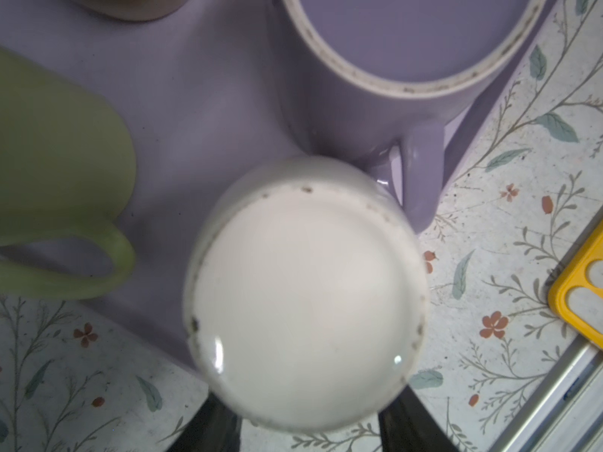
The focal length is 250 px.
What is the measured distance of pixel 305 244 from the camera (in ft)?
0.18

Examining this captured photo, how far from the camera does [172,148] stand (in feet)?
0.50

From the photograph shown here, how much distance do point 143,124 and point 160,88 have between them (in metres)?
0.02

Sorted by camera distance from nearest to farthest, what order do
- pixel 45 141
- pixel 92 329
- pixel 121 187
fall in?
pixel 45 141, pixel 121 187, pixel 92 329

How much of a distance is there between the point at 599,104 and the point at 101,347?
1.123ft

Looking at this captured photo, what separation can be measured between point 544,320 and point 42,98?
291mm

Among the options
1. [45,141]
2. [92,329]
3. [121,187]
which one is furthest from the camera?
[92,329]

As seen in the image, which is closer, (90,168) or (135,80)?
(90,168)

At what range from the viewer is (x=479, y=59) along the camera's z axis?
65mm

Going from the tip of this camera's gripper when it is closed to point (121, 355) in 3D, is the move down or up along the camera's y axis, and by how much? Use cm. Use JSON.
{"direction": "down", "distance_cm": 2.6}

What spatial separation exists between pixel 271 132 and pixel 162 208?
7.8 cm

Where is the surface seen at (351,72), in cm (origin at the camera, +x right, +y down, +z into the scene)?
(1.3, -3.7, 6.6)

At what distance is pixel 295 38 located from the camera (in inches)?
2.72

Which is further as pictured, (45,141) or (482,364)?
(482,364)

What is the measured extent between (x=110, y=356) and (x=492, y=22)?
0.24 m

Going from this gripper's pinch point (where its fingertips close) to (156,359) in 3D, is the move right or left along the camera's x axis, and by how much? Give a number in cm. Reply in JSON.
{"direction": "left", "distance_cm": 9.5}

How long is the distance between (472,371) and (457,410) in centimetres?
2.7

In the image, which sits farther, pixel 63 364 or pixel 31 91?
pixel 63 364

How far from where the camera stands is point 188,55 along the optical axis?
14.9 cm

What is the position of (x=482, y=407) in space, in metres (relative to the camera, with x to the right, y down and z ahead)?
(0.123, 0.115, 0.166)

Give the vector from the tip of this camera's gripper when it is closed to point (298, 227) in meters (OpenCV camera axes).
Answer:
(-0.004, -0.051, -0.039)

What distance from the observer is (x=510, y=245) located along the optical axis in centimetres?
15.7

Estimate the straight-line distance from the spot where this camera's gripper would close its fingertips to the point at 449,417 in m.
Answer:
0.14

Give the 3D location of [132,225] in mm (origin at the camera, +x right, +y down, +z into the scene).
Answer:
(-101, 0, 156)

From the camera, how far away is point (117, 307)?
0.521 feet

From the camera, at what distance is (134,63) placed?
14.9cm

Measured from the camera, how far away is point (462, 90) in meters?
0.07
